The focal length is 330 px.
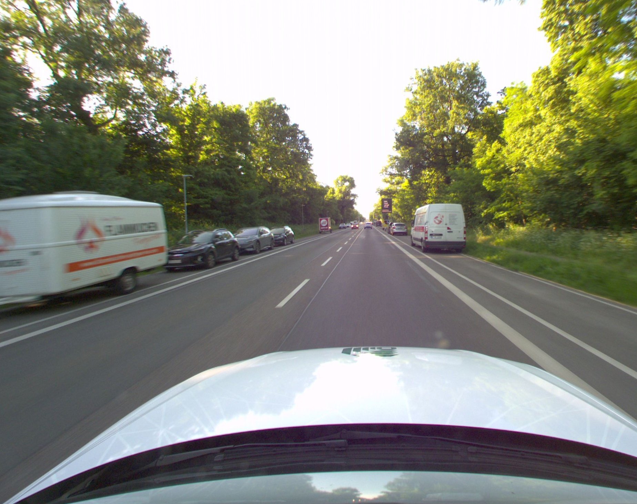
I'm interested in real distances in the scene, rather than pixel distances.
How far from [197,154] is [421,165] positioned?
2913 cm

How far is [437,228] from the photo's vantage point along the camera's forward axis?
15.6 metres

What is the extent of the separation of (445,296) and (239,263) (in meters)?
10.6

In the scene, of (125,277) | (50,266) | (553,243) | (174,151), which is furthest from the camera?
(174,151)

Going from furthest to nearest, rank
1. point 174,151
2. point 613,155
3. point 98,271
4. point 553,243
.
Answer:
point 174,151, point 553,243, point 613,155, point 98,271

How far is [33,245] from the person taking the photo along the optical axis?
728 cm

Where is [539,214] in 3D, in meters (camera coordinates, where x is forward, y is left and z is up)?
(18.31, -13.25, 2.14)

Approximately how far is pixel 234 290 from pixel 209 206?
1097 inches

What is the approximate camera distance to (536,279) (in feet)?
26.9

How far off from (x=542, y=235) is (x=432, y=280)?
11860mm

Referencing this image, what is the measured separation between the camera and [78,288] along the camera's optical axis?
25.5 ft

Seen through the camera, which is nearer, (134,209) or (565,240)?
(134,209)

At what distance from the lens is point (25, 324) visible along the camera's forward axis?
6.86m

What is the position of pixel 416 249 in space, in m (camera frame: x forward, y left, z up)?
(18.38, -5.58, 0.16)

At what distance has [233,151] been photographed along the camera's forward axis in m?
41.1

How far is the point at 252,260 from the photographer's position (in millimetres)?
16207

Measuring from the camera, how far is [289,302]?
6.81 m

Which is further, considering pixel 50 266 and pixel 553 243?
pixel 553 243

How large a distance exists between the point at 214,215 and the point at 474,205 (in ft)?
84.0

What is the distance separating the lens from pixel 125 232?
9.03 meters

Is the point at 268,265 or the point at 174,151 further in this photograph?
the point at 174,151

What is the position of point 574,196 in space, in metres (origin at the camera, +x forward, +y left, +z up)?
(14.32, -12.27, 2.57)

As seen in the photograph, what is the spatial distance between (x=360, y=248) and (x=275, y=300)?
13.1m
